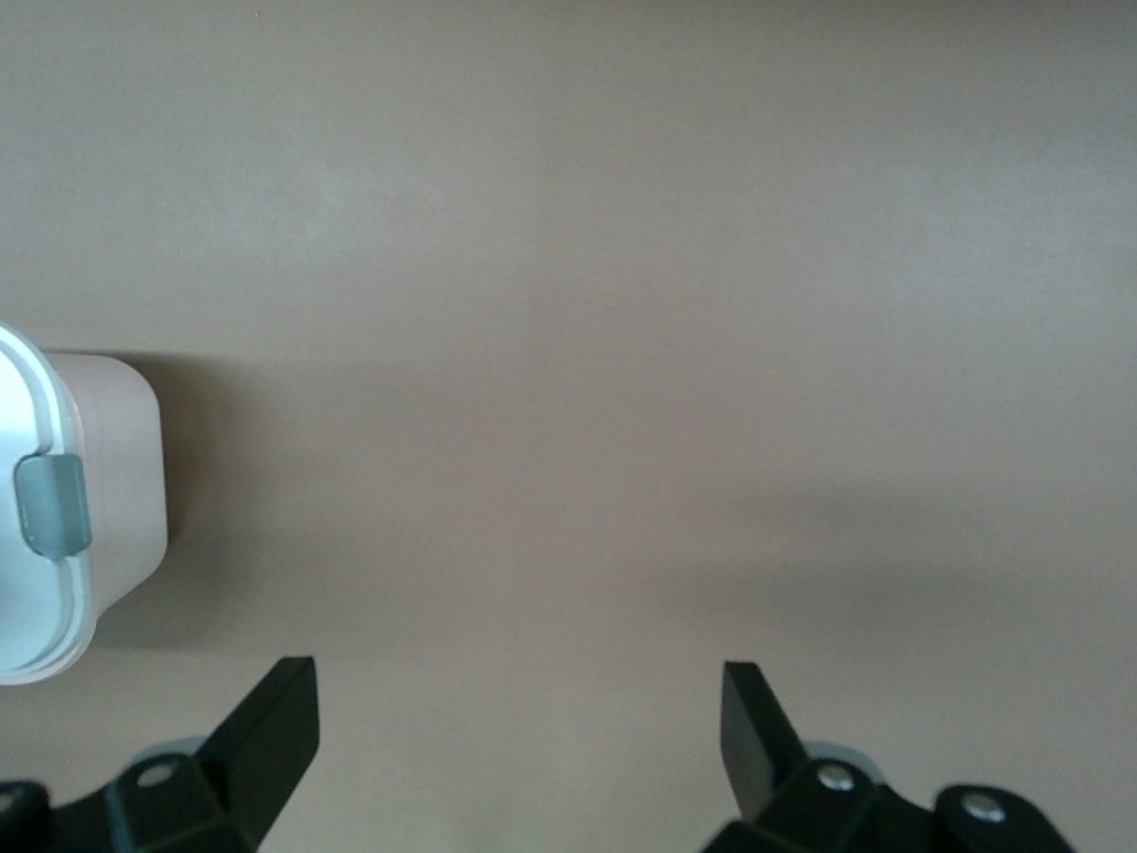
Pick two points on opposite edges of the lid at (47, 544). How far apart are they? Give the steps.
Real size ~ 21.3 cm
Edges: (47, 359), (47, 676)
Apparent size = 676 - 359 = 317 px
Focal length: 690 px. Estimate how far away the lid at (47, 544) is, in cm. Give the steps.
Depth = focal length * real size / apparent size = 690 * 21.3 / 317 = 46.4 cm
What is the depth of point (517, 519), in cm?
58.7
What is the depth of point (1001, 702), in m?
0.611
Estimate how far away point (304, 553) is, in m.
0.595
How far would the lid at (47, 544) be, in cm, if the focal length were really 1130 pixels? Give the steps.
Depth = focal length * real size / apparent size = 1130 * 21.3 / 317 = 75.9 cm
